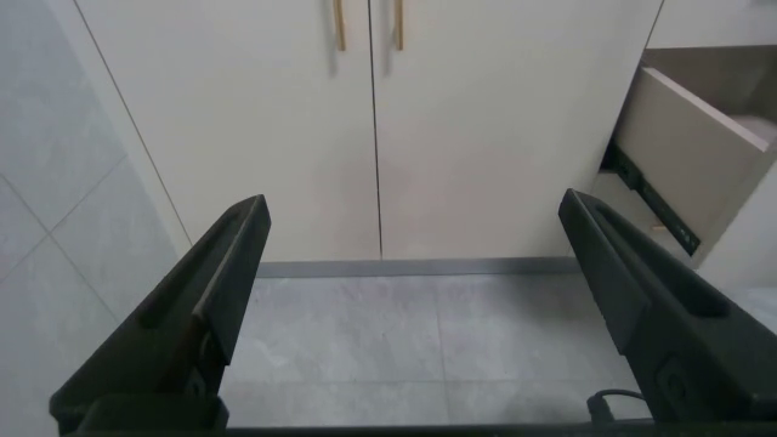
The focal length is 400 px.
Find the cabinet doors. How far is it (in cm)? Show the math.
Location: (486, 109)
Opposite edges: (376, 129), (611, 129)
Size in the image = 611 − 376 = 235 px
Actual size ≈ 41.4 cm
Distance = focal length × actual size / size in the image = 400 × 41.4 / 235 = 70.5 cm
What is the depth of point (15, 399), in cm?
47.0
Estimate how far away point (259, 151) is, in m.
0.703
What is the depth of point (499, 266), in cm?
100.5
